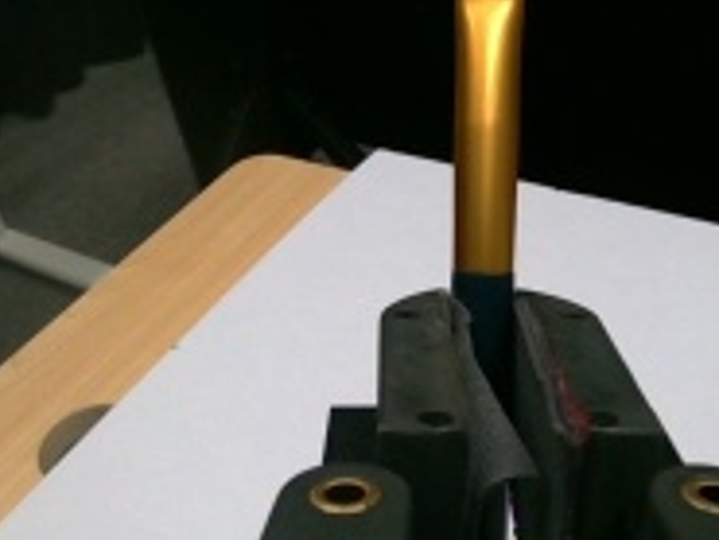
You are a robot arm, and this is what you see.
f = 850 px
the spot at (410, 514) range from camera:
0.069 metres
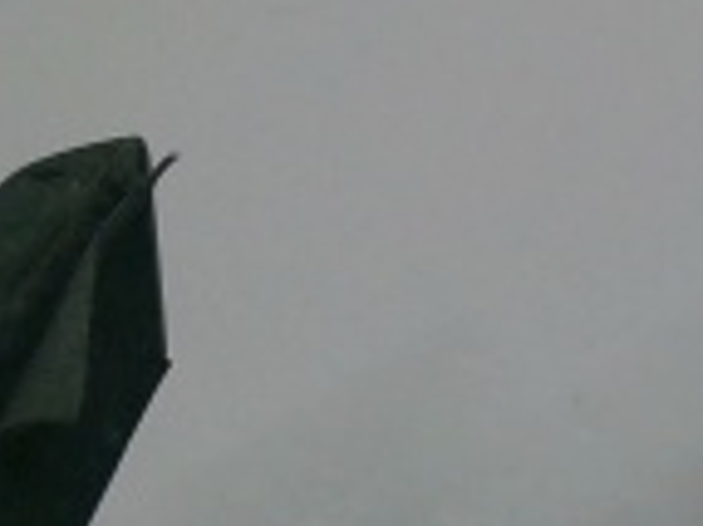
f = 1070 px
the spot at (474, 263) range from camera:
0.200 metres
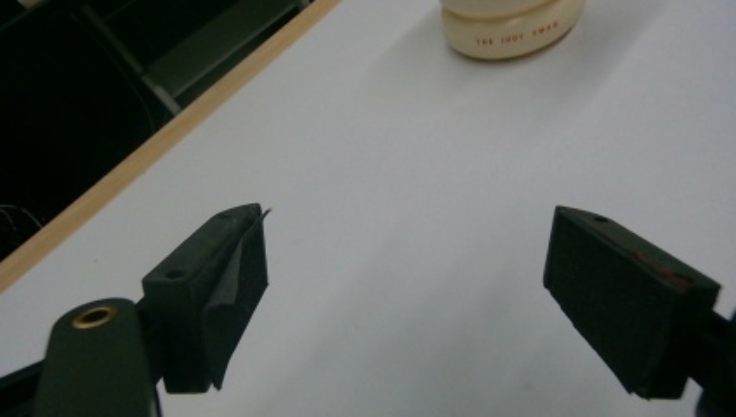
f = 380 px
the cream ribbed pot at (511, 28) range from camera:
0.251 metres
